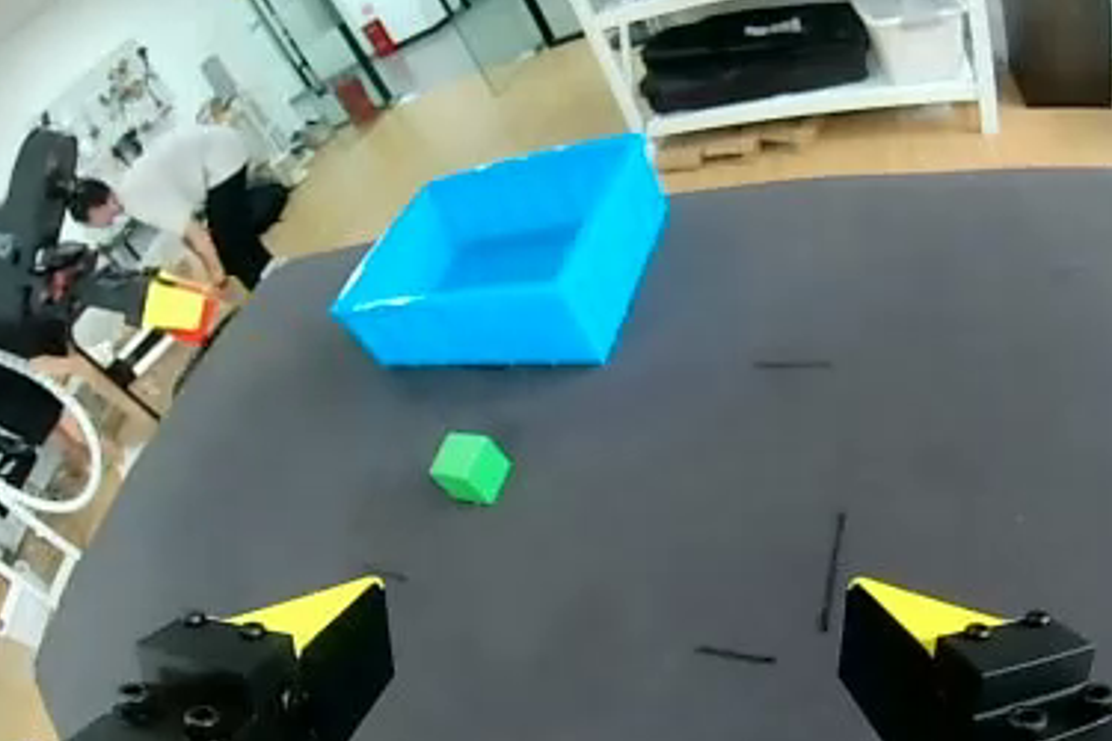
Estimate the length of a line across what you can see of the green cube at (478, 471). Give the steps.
Actual size ≈ 4.6 cm
Edge pixels: (436, 450), (505, 485)
Apparent size = √((505 − 436)² + (485 − 450)²) = 77 px
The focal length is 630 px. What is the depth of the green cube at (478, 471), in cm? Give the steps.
Distance from the camera = focal length × actual size / apparent size = 630 × 4.6 / 77 = 37.6 cm
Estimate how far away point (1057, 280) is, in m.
0.306
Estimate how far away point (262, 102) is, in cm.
386.0
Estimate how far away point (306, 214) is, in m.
3.142
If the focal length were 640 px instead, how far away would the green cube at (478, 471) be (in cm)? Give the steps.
Distance from the camera = focal length × actual size / apparent size = 640 × 4.6 / 77 = 38.2 cm
